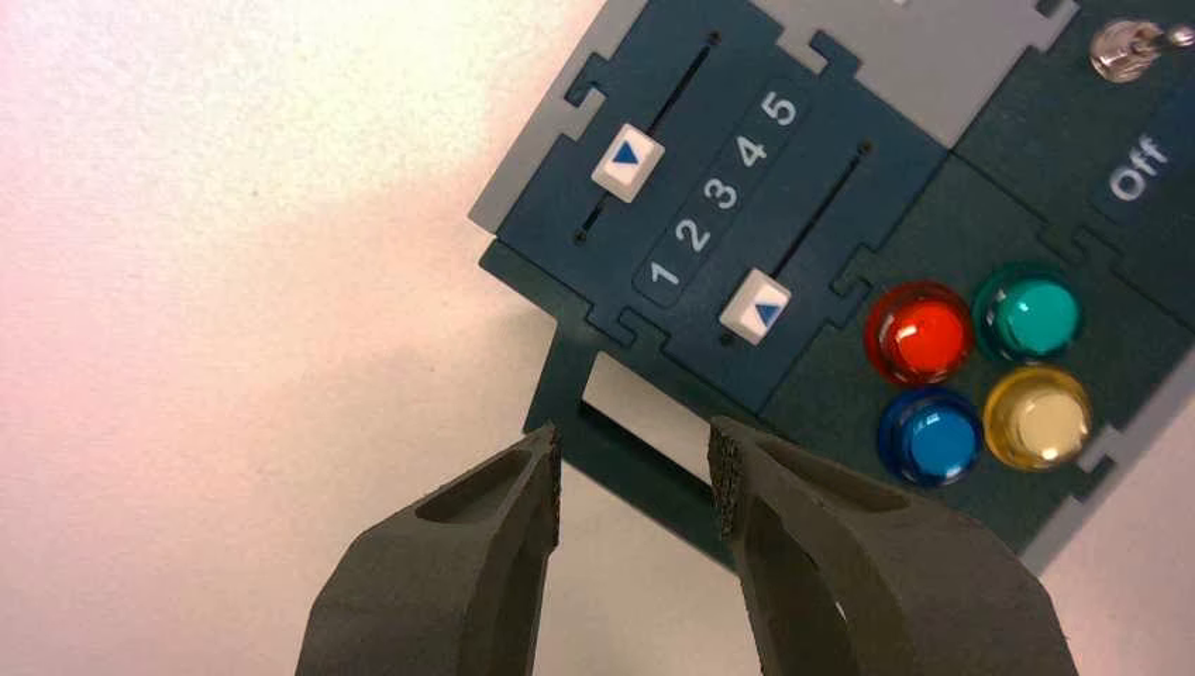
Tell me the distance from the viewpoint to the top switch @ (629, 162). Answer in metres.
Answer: Depth: 0.189 metres.
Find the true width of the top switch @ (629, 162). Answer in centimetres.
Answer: Around 1.5 centimetres across.
